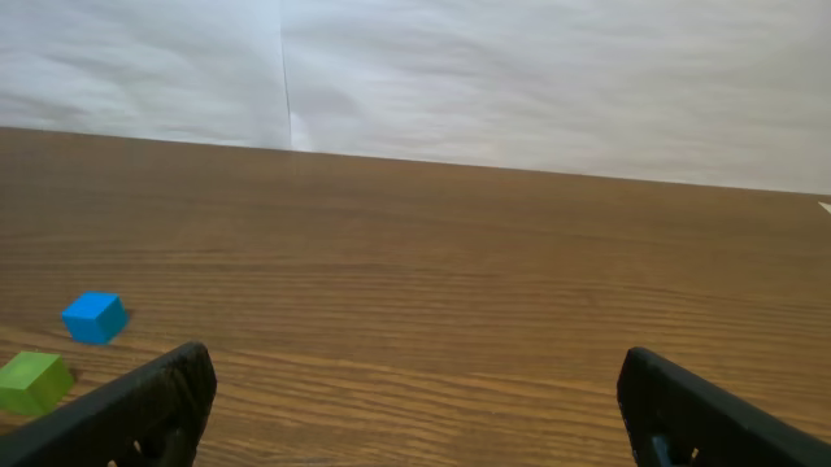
1. With the gripper at the image centre, which of its sides is more likely to bump the green cube @ (x=35, y=378), left or right?
(a) left (b) right
a
2. If I push the small blue cube @ (x=94, y=315) from its left side, will it move away from the centre or toward the centre of the photo?
(a) away from the centre (b) toward the centre
b
